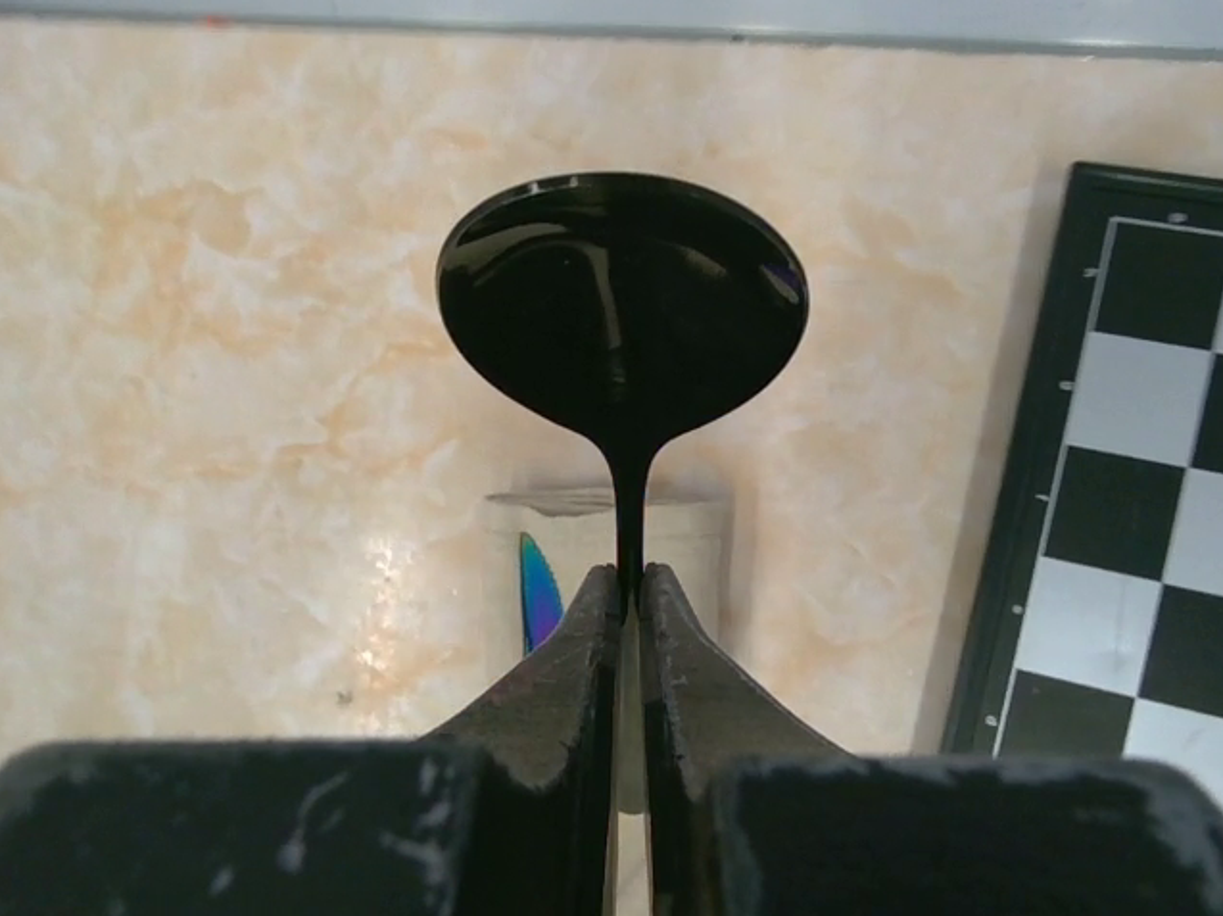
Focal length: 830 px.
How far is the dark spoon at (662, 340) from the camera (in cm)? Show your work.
Actual size: about 4.5 cm
Opposite edges: (543, 416), (795, 258)
Size in the image = sqrt((795 - 543)^2 + (416 - 258)^2) = 297 px
Distance = focal length * actual size / size in the image = 830 * 4.5 / 297 = 12.6 cm
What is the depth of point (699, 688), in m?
0.090
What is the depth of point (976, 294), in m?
0.281
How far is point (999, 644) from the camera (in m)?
0.258
